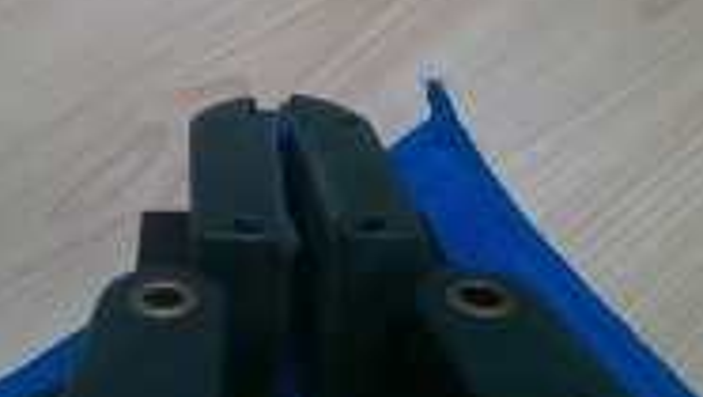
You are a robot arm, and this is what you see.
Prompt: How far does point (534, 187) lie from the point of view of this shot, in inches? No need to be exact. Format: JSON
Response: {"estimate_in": 8}

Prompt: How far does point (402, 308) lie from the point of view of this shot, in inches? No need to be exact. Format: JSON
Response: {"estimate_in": 3}

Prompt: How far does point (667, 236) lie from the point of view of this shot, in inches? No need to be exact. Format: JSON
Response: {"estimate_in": 9}

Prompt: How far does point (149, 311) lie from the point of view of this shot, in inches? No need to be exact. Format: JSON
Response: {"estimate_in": 3}

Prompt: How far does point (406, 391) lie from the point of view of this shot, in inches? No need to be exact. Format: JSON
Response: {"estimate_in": 3}

